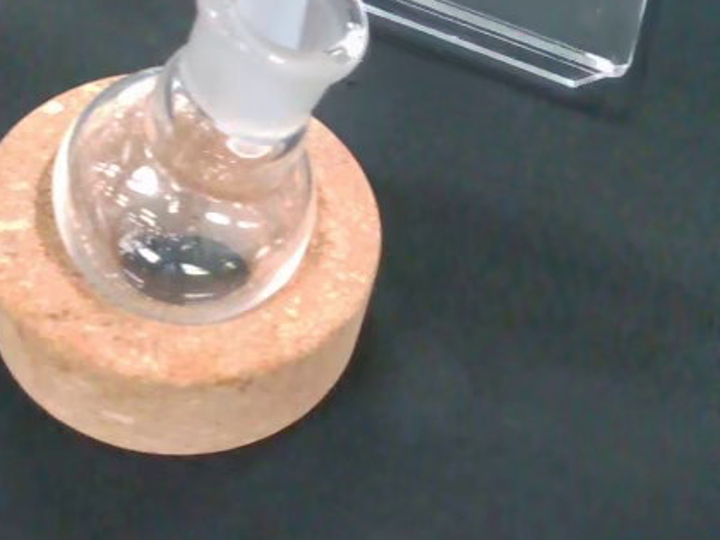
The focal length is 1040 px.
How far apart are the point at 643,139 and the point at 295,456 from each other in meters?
0.137

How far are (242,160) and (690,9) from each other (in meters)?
0.196

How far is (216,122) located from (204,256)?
28 millimetres

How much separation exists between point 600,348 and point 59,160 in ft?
0.411

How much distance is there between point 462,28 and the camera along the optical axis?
291 millimetres

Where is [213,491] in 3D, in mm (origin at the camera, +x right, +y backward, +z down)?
(-28, -203, 43)

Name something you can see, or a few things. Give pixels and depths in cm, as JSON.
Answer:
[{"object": "upright round-bottom flask", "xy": [192, 198], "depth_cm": 18.6}]

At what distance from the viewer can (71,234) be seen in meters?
0.193

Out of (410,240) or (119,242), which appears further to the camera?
(410,240)

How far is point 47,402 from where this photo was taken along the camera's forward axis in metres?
0.200

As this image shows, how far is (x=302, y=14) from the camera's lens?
157 millimetres

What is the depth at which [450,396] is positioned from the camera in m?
0.225

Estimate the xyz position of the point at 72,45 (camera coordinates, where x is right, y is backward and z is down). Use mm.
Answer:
(-71, -264, -56)

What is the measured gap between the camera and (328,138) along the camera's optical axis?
221mm

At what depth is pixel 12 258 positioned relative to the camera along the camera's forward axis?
19.0cm

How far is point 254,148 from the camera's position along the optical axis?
179mm

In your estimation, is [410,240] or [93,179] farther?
[410,240]

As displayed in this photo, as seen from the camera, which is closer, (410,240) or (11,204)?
(11,204)
